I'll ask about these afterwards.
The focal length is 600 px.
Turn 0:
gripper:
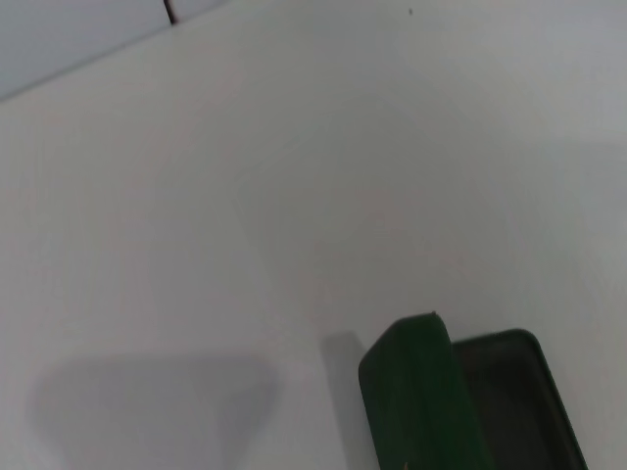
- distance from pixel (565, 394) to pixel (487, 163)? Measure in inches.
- about 5.0 in
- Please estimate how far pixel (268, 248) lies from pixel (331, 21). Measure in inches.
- about 6.3 in
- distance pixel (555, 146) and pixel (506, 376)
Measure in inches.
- about 5.2 in
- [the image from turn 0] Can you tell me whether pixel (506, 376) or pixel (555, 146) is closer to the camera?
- pixel (506, 376)
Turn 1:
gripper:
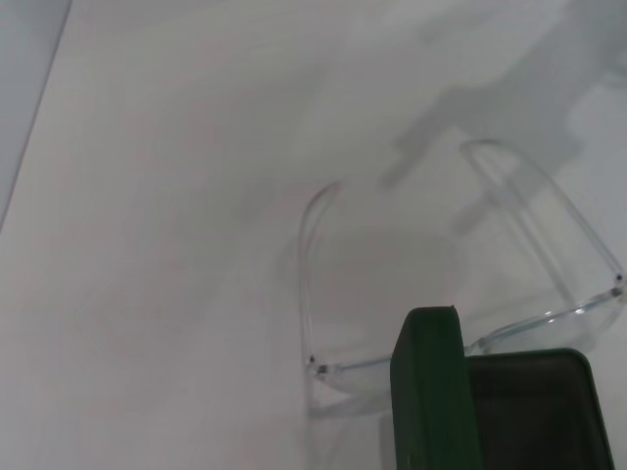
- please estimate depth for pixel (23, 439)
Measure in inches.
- about 14.8 in
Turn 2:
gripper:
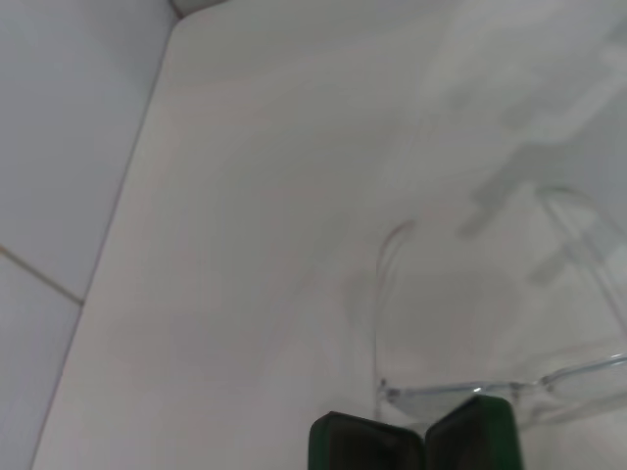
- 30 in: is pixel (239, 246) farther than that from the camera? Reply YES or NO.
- NO
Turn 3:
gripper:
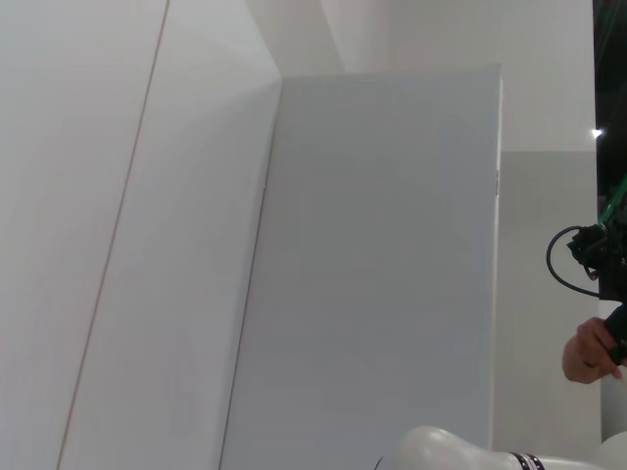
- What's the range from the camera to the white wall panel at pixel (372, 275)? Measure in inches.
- about 36.8 in
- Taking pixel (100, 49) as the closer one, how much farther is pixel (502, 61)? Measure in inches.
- about 58.4 in
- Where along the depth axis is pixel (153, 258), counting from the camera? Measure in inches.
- about 27.6 in
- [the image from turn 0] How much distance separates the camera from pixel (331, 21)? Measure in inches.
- about 14.9 in
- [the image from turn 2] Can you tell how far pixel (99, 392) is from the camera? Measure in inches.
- about 17.5 in
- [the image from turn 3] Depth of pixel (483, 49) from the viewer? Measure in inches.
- about 83.0 in
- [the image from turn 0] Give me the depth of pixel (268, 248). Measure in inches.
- about 12.4 in
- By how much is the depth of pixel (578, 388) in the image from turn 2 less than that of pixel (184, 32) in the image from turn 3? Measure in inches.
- 17.3 in
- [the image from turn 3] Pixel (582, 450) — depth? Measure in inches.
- about 65.3 in
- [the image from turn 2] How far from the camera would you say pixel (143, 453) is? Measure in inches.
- about 15.7 in
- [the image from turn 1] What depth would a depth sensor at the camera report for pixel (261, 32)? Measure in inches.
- about 19.4 in
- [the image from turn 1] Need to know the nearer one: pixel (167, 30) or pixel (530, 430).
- pixel (530, 430)
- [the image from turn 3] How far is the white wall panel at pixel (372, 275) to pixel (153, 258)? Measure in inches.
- about 14.5 in
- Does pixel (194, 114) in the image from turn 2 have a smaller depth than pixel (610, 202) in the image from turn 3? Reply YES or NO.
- YES
